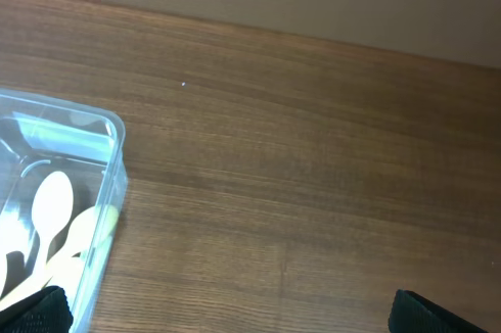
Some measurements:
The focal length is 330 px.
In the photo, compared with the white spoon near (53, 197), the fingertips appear lower.
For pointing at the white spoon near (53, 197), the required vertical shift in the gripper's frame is down.
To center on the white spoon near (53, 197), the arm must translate left.
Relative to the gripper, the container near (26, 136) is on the left.
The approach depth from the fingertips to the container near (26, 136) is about 231 millimetres.
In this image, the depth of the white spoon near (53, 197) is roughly 315 millimetres.
